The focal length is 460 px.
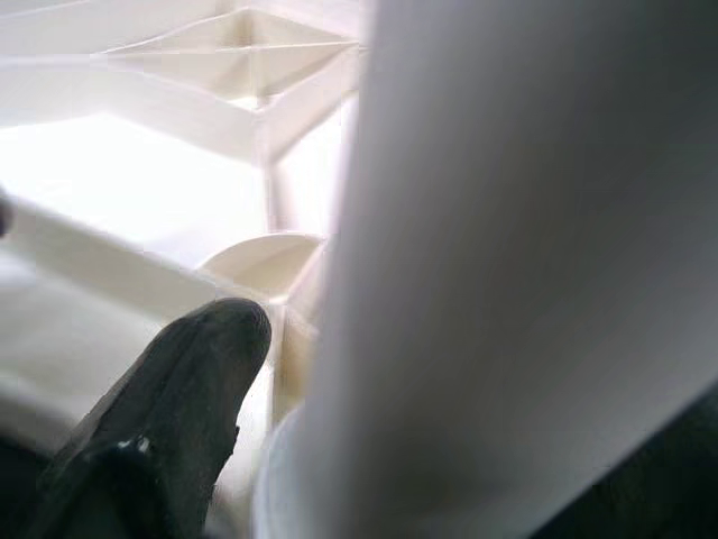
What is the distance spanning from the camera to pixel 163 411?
59mm

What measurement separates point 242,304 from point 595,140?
0.071m

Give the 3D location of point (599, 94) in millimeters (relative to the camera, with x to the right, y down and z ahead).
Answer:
(40, -28, 75)

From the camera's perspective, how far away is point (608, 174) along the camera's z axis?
0.074m

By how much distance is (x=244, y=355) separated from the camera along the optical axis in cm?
8.0

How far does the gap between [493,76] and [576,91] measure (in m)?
0.015

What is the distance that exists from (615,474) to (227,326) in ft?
0.204

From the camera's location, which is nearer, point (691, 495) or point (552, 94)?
point (691, 495)

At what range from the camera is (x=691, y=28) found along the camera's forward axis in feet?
0.230

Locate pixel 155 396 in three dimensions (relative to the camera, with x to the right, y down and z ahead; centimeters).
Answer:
(-2.7, 1.7, 5.9)

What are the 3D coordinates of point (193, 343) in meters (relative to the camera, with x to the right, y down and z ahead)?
(-0.026, 0.012, 0.070)

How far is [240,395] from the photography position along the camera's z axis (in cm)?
8.4

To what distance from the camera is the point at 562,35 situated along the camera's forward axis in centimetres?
7.8

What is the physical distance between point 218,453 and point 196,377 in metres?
0.013

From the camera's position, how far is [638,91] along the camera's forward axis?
0.072 m

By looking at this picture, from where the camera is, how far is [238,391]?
82mm

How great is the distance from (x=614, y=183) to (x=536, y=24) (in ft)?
0.105

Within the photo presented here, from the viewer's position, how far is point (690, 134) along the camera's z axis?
6.9 centimetres
